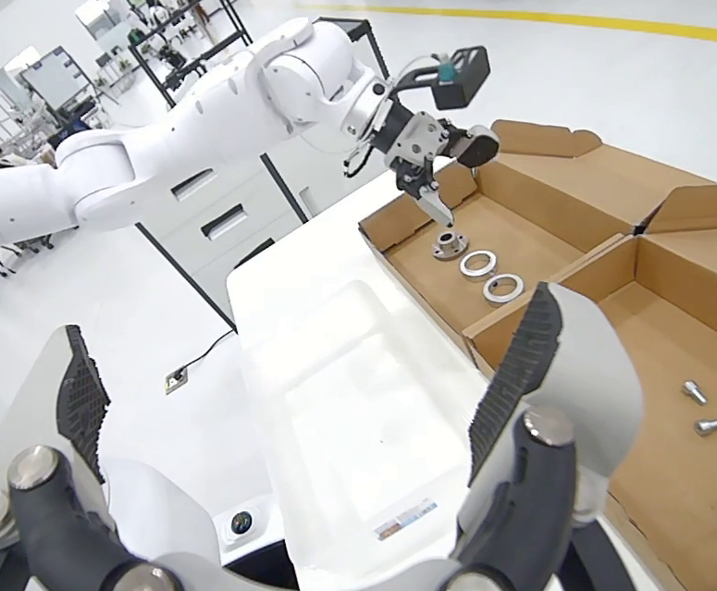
Please compare the spot at pixel (391, 18) and the spot at pixel (673, 589) and say which is nearer to the camera.

The spot at pixel (673, 589) is nearer the lens.

What depth does the camera see the spot at pixel (421, 275) at?

Roughly 690mm from the viewpoint.

From the spot at pixel (315, 202), how far is the spot at pixel (673, 589)?

About 985mm.

